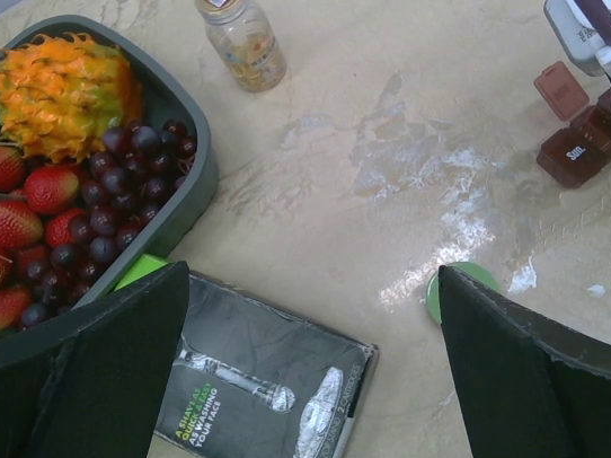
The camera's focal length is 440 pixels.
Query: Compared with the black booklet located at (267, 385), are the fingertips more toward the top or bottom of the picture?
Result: top
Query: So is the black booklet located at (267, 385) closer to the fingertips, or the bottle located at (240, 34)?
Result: the black booklet
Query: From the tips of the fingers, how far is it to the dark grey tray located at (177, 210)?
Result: 19.5 centimetres
